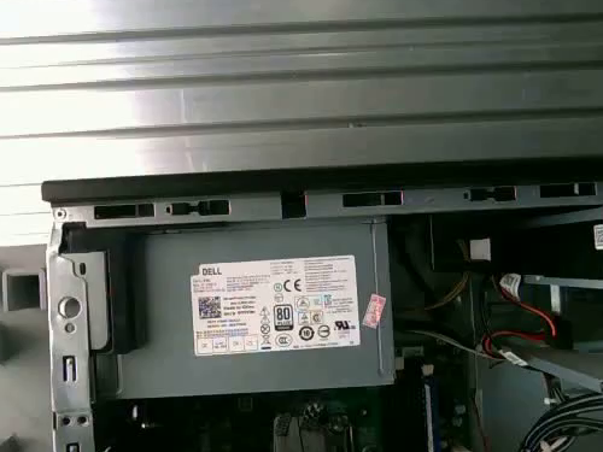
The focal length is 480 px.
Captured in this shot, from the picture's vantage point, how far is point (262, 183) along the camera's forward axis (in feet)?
0.698

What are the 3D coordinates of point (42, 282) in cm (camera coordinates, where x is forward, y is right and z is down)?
(31.8, -18.0, 3.9)

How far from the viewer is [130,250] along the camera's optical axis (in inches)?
8.52

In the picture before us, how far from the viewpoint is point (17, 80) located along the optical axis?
37.2cm

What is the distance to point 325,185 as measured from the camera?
0.709 feet

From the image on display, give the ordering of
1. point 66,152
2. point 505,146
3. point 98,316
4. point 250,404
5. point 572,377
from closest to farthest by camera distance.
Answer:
point 98,316 < point 572,377 < point 250,404 < point 66,152 < point 505,146

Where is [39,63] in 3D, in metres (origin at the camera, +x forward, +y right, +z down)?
(0.375, -0.211, -0.131)

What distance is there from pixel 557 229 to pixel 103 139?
32.6 cm

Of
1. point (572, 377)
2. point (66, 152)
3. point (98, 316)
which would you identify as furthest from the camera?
point (66, 152)

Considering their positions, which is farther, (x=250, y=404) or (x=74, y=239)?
(x=250, y=404)

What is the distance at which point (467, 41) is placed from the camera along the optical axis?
0.407 m

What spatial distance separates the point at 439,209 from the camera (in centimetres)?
22.2

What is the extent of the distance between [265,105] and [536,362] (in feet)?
0.868

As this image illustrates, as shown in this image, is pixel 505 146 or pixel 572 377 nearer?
pixel 572 377

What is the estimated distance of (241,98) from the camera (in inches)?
15.22

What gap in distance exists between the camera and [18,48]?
37.4 centimetres

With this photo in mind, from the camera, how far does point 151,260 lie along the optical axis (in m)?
0.217

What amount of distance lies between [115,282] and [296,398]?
0.199 m

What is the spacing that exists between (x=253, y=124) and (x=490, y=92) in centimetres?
19.5

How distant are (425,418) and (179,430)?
0.183 meters

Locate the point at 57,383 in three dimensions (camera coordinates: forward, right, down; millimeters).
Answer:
(197, -106, 69)

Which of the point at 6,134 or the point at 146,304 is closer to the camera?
the point at 146,304

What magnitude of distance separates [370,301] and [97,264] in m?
0.125
